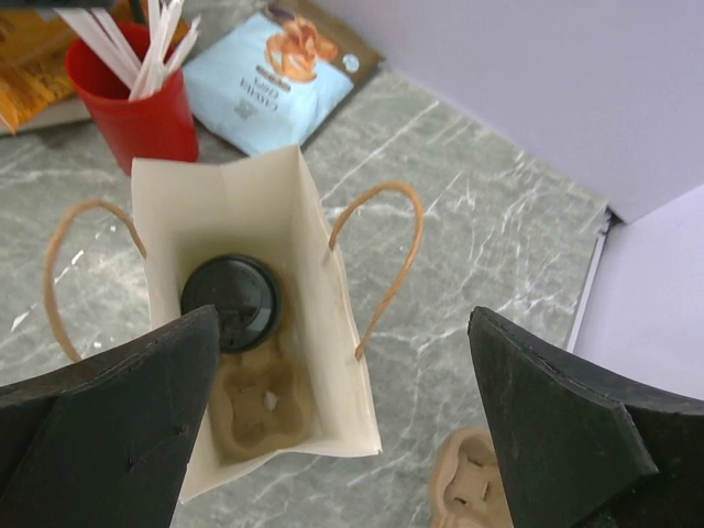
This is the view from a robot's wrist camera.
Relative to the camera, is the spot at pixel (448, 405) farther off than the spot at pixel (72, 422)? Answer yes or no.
Yes

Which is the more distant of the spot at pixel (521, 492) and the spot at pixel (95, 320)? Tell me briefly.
I think the spot at pixel (95, 320).

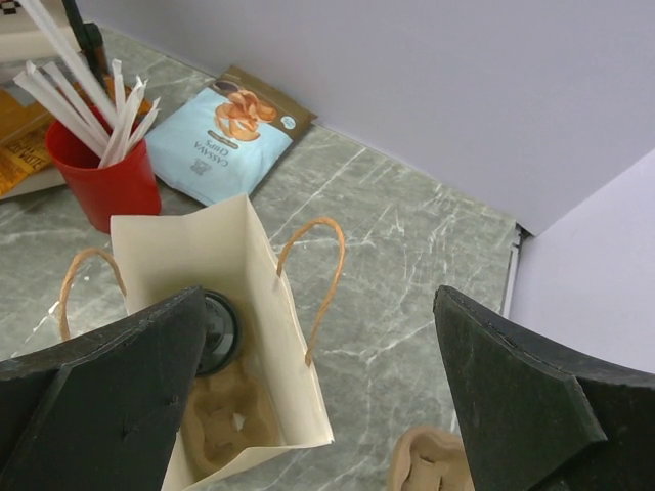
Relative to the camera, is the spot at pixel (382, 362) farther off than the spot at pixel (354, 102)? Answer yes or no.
No

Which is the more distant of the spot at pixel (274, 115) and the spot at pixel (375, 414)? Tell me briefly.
I think the spot at pixel (274, 115).

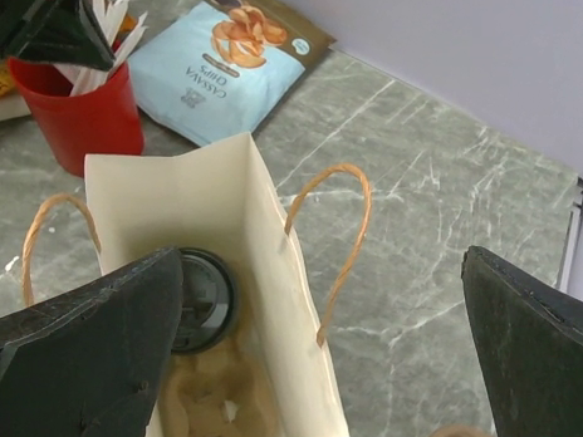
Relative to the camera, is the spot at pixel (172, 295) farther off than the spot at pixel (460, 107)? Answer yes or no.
No

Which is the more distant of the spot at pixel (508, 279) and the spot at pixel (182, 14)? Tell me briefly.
I think the spot at pixel (182, 14).

